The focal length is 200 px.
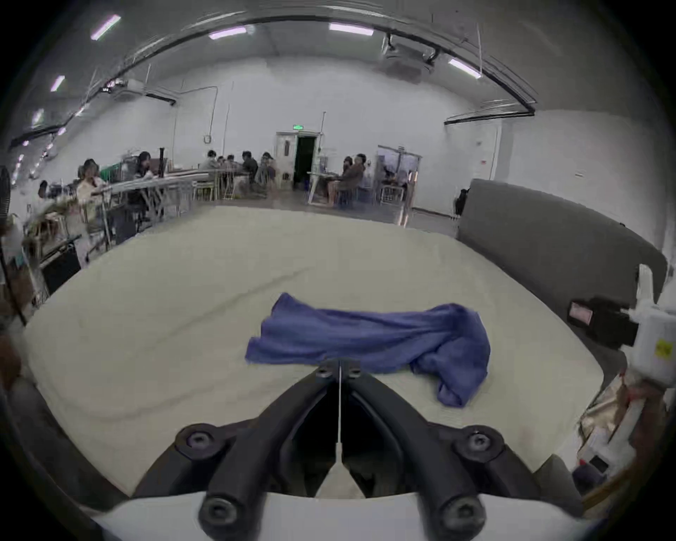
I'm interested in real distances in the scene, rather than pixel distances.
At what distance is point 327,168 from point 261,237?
6.44 m

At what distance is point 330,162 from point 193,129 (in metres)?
5.47

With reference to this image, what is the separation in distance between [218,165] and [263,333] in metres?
5.10

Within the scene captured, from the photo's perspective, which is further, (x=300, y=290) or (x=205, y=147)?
(x=205, y=147)

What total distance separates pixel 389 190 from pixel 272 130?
467.9 centimetres

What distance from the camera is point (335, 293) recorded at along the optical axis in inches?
19.67

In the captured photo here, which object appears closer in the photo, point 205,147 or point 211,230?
point 211,230

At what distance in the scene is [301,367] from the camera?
0.29 m

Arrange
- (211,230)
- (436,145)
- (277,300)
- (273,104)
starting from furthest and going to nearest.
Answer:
(436,145), (273,104), (211,230), (277,300)

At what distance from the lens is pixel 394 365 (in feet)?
1.00

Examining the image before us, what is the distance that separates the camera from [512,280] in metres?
0.79

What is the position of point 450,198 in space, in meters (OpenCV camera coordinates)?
(4.542, -2.952, 6.967)

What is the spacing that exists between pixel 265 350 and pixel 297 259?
1.228 feet

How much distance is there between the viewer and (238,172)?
396.5 cm

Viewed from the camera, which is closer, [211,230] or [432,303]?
[432,303]

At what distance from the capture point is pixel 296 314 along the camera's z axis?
38.9cm

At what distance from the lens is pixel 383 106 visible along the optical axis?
529.1cm

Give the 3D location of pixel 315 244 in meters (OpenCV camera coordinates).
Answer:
(-0.089, -0.108, 0.793)

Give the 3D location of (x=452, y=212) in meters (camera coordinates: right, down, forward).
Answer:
(4.723, -2.438, 7.231)

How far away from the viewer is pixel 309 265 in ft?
2.03

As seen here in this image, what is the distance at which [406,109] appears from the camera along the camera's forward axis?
5.34m

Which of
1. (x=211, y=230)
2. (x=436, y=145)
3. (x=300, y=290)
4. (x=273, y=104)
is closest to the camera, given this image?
(x=300, y=290)

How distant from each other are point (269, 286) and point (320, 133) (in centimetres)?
700.1
